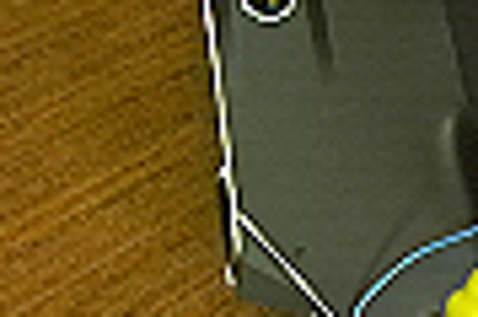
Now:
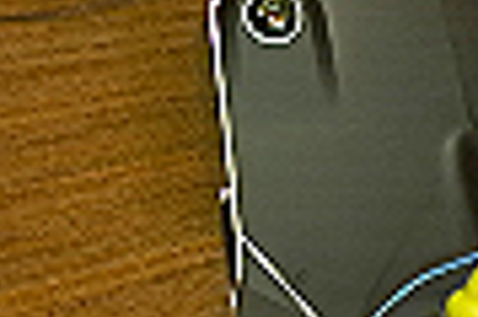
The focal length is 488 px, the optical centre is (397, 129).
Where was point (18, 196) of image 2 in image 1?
out of view
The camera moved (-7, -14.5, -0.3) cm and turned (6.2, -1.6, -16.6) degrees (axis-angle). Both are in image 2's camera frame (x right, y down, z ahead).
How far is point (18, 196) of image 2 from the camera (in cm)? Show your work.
In image 1: out of view, so can't triangulate
Depth ≈ 62.6 cm
